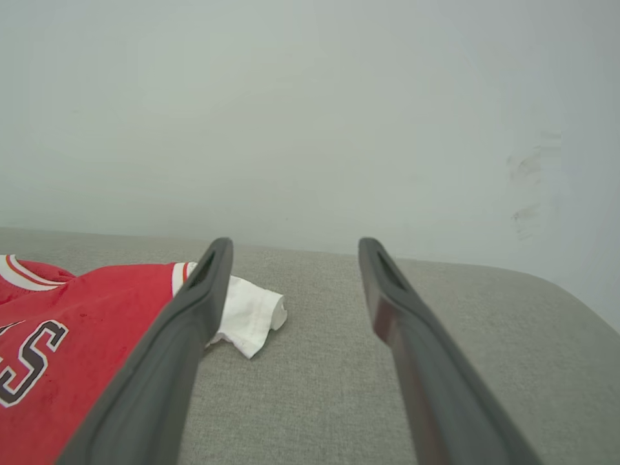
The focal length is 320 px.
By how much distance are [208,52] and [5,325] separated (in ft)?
1.572

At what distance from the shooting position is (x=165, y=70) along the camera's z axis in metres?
0.526

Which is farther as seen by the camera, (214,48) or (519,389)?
(214,48)

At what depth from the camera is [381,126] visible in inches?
21.81

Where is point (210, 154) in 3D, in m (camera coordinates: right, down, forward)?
(-0.188, -0.148, 0.583)

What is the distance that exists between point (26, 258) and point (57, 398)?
0.273 meters

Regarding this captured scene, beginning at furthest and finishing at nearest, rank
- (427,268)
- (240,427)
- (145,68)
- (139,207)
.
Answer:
(139,207) → (145,68) → (427,268) → (240,427)

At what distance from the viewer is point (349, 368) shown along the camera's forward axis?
0.855 feet

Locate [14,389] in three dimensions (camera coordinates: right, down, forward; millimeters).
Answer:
(-188, 101, 182)

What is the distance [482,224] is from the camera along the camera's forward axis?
0.621 m

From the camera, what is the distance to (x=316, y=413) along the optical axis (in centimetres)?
22.2

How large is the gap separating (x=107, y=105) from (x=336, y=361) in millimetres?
600

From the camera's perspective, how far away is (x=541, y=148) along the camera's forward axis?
560 millimetres

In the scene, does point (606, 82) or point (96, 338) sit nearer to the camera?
point (96, 338)

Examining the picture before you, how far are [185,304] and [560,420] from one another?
0.299 meters

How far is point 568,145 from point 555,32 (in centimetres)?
18.7

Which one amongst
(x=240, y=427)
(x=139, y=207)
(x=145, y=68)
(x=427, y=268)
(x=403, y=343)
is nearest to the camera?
(x=403, y=343)

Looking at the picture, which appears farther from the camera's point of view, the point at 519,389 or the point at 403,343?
the point at 519,389

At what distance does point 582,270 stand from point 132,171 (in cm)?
93.2

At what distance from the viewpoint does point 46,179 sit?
24.39 inches

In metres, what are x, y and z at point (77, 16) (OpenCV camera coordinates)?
(-0.398, -0.370, 0.493)

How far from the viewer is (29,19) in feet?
1.624

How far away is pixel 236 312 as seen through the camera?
0.272 meters
